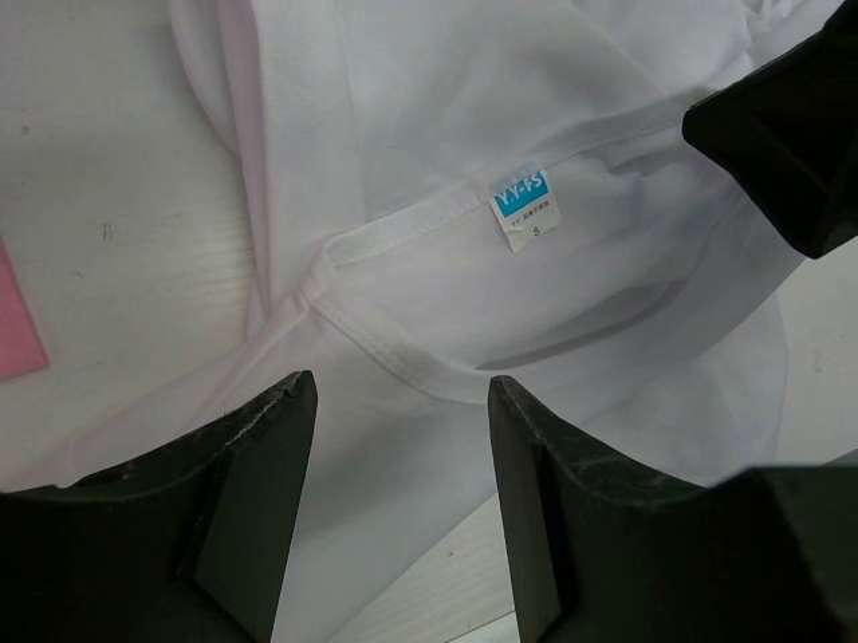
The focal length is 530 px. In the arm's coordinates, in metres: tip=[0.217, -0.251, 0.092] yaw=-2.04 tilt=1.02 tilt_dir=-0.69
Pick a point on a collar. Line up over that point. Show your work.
Collar: pixel (388, 352)
Going straight down, the gripper lands at: (375, 384)
Error right in the image ~ 0.004 m
Error up in the image ~ 0.011 m
Image right, in the arm's axes = (cos(yaw), sin(yaw)) = (cos(-2.04), sin(-2.04)) = (-0.452, -0.892)
Image up, in the arm's axes = (-sin(yaw), cos(yaw)) = (0.892, -0.452)
Move = error right * image right + error up * image up = 0.004 * (-0.452, -0.892) + 0.011 * (0.892, -0.452) = (0.008, -0.009) m
New position = tip + move = (0.217, -0.251) + (0.008, -0.009) = (0.225, -0.260) m
Distance to move = sqrt(0.008**2 + (-0.009)**2) = 0.012 m
Lined up before moving (within 0.02 m)? 0.012 < 0.02, so yes
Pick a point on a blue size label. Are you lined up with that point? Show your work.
Blue size label: pixel (519, 202)
Going straight down, the gripper lands at: (375, 384)
Error right in the image ~ 0.060 m
Error up in the image ~ 0.072 m
Image right, in the arm's axes = (cos(yaw), sin(yaw)) = (cos(-2.04), sin(-2.04)) = (-0.452, -0.892)
Image up, in the arm's axes = (-sin(yaw), cos(yaw)) = (0.892, -0.452)
Move = error right * image right + error up * image up = 0.060 * (-0.452, -0.892) + 0.072 * (0.892, -0.452) = (0.037, -0.086) m
New position = tip + move = (0.217, -0.251) + (0.037, -0.086) = (0.254, -0.337) m
Distance to move = sqrt(0.037**2 + (-0.086)**2) = 0.094 m
Lined up (within 0.02 m)? 0.094 >= 0.02, so no
